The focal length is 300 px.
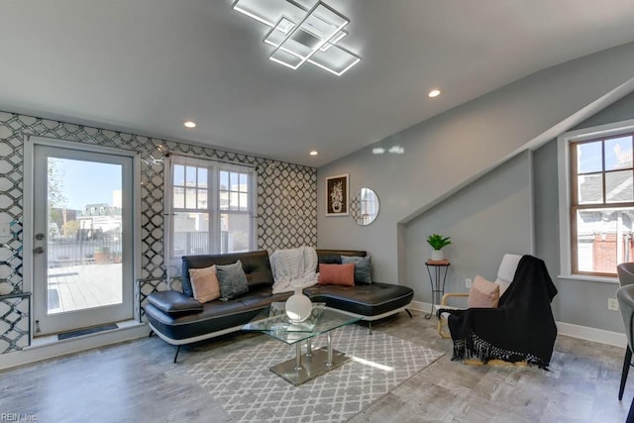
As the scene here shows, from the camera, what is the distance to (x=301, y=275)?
464 centimetres

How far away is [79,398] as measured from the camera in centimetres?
224

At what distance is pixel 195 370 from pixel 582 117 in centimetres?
474

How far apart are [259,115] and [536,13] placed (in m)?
2.75

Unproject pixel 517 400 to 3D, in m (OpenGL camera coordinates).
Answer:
(1.47, -1.39, -2.18)

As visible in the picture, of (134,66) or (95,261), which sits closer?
(134,66)

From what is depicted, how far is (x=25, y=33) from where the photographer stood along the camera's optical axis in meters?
2.02

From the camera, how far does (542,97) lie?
3213 mm

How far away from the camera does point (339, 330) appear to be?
144 inches

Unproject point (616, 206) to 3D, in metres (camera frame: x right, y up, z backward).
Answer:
(3.26, 0.05, -3.23)

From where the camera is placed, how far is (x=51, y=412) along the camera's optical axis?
208 cm

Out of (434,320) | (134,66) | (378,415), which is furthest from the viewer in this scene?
(434,320)

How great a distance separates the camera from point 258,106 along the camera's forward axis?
11.1 ft

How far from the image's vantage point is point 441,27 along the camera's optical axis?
242cm

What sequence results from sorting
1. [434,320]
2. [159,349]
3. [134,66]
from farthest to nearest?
[434,320] > [159,349] > [134,66]

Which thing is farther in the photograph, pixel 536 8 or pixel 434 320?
pixel 434 320

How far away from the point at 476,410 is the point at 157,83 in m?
3.70

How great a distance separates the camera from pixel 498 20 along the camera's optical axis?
238cm

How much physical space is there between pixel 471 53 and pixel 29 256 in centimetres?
473

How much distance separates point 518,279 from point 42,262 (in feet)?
15.8

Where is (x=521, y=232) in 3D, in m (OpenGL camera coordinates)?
(2.50, -0.25, -3.62)

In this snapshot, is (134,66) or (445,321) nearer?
(134,66)

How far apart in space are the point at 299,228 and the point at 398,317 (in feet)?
7.43
